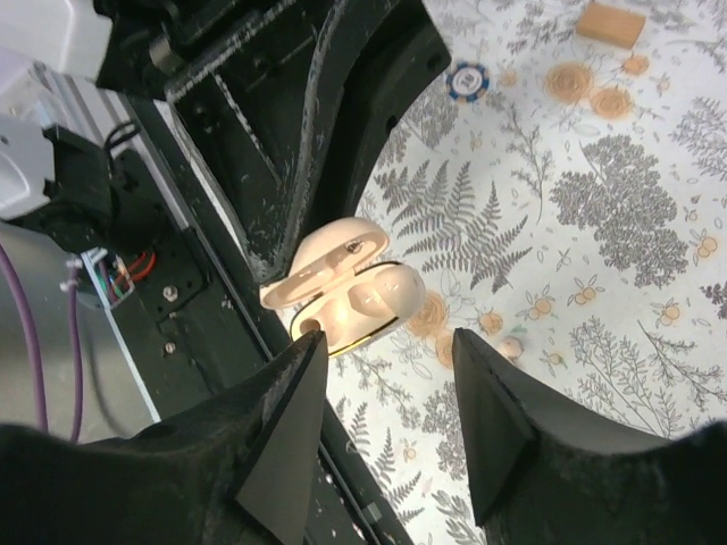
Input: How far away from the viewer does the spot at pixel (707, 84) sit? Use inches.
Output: Roughly 15 inches
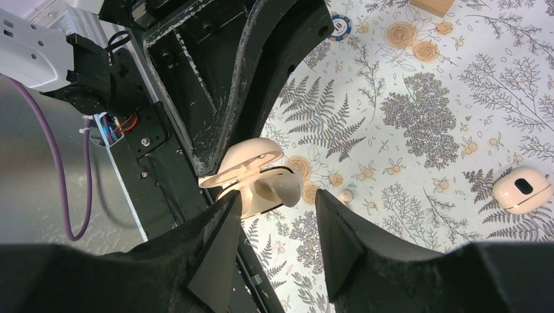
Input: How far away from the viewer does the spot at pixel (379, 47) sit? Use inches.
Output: Roughly 16 inches
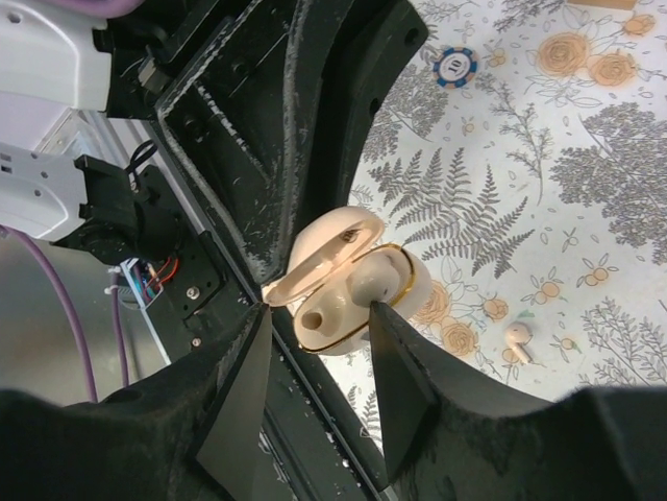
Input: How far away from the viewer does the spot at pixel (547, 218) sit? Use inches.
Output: Roughly 15 inches
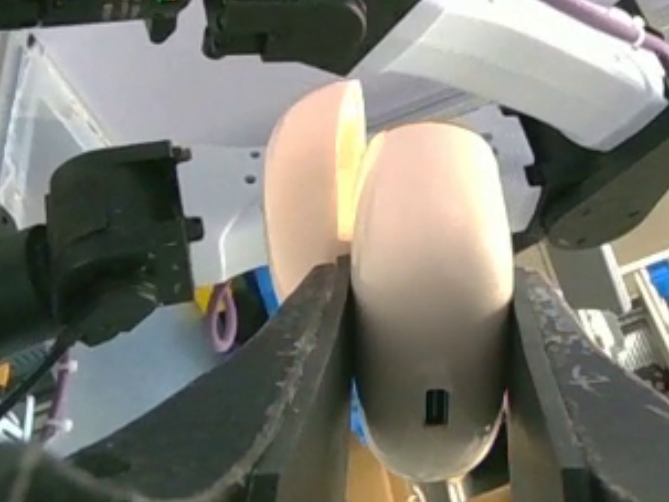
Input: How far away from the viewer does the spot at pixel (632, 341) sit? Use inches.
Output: Roughly 177 inches
